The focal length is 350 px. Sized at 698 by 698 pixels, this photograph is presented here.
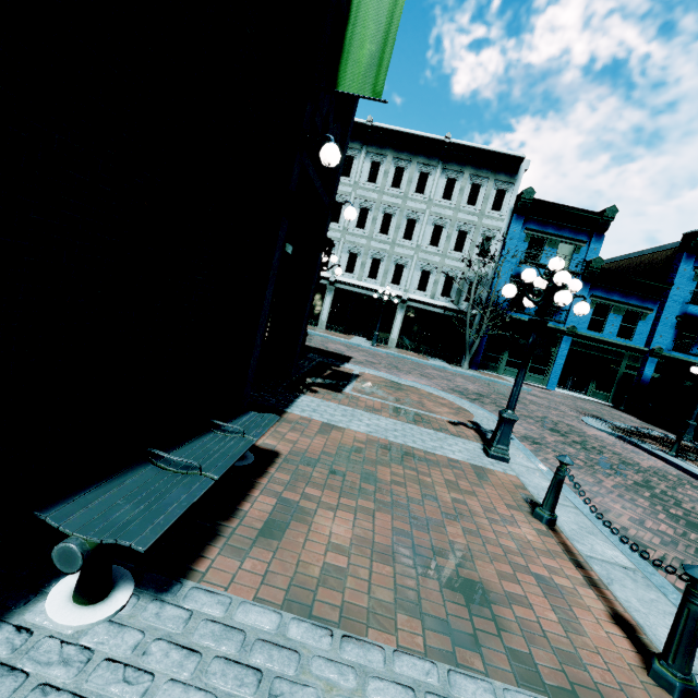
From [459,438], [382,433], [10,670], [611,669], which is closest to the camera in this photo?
[10,670]

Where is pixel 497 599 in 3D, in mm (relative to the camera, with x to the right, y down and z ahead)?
(1246, 2094, 2920)

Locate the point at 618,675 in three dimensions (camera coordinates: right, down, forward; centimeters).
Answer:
(192, 232, 248)

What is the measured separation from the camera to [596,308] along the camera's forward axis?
72.3 ft

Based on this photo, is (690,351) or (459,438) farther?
(690,351)

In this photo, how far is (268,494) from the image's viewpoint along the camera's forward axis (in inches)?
140

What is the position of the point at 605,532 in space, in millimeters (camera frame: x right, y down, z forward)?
(3326, 2380, 4520)

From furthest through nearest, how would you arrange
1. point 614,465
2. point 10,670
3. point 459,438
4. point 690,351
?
point 690,351, point 614,465, point 459,438, point 10,670

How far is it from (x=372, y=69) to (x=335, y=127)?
240 cm

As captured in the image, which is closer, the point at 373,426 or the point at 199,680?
the point at 199,680

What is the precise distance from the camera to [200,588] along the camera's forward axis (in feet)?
7.54

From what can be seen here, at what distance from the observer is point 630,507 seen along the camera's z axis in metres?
6.05

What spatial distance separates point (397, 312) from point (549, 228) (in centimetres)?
1065

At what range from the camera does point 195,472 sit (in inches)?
103

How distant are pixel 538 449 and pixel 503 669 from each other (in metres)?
6.80

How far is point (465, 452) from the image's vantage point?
20.6 ft

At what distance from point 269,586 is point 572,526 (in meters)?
4.02

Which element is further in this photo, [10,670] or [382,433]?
[382,433]

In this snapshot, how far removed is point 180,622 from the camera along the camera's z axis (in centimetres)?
205

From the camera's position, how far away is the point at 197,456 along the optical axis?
2.87 metres

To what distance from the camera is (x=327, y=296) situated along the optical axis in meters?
24.0

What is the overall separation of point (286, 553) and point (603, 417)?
62.1 feet

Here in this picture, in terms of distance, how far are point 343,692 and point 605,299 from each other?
2588 cm
